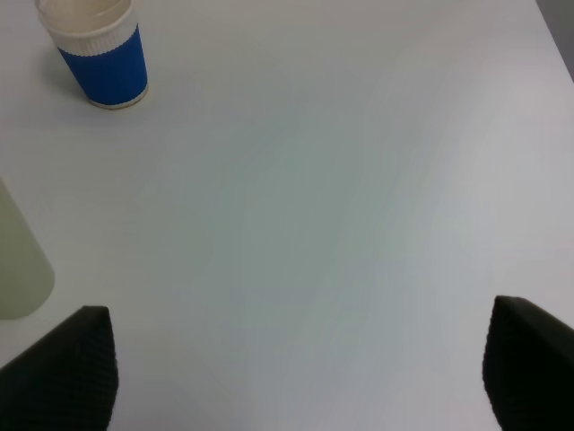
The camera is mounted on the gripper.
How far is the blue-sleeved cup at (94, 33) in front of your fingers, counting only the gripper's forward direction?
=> approximately 33.5 cm
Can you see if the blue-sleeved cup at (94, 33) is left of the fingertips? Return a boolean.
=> true
